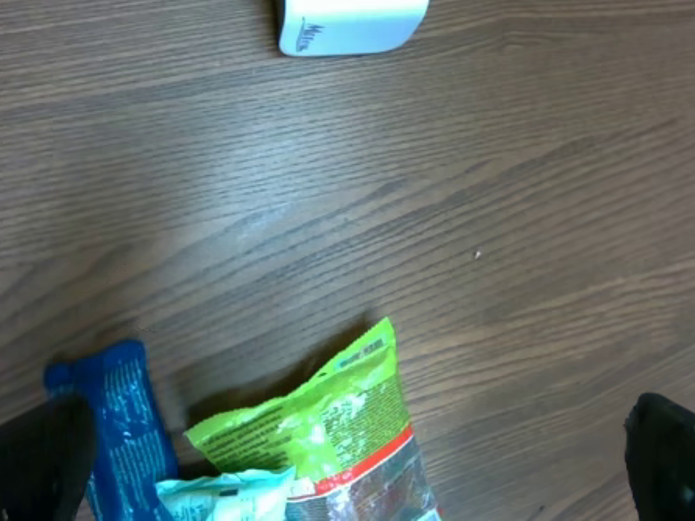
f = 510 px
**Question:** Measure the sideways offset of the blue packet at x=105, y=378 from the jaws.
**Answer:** Left by 144 millimeters.

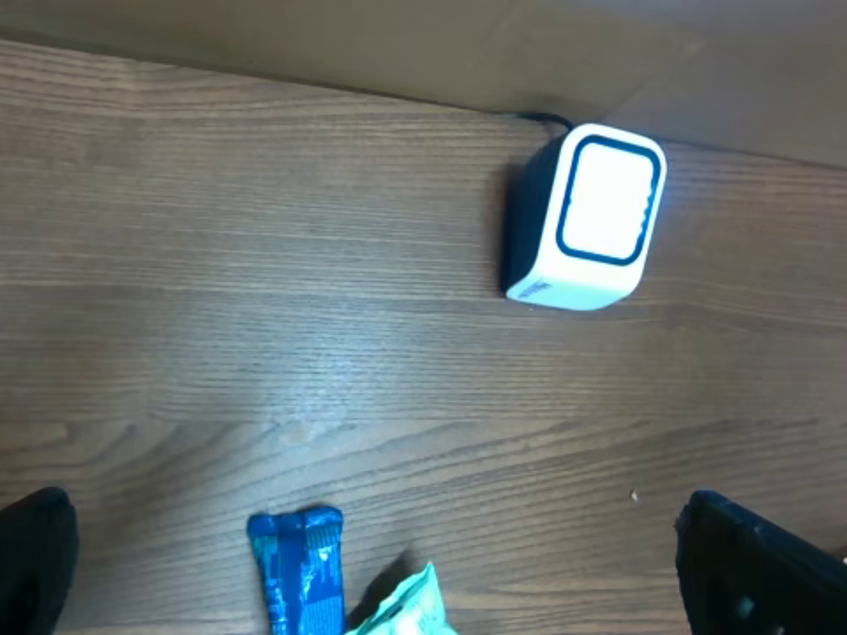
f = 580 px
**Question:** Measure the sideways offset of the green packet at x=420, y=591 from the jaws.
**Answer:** Right by 33 millimeters.

